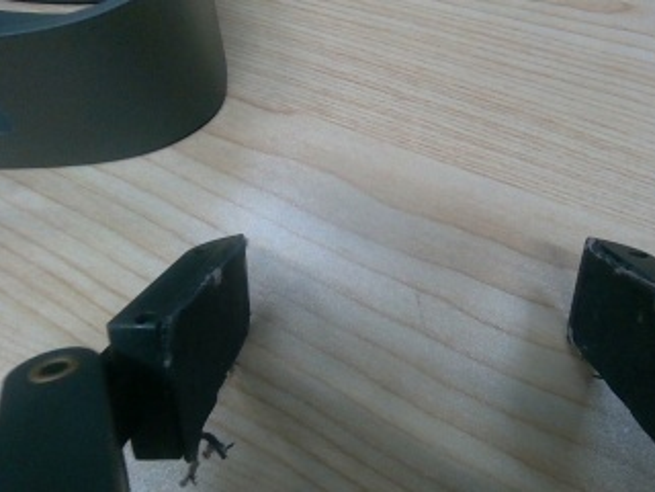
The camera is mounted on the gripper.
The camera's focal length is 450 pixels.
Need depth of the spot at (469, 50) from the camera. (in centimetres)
Depth: 18.4cm.
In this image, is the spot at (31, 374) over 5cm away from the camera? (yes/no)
yes
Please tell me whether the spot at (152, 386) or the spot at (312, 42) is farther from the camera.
My answer is the spot at (312, 42).
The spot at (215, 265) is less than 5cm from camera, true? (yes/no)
no
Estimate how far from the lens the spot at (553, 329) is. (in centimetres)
About 12.7cm from the camera.
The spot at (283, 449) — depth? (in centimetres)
Around 11.9cm.
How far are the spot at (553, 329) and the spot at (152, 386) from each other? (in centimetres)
About 10.9cm, straight-line.
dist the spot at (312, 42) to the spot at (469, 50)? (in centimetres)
~6.8cm
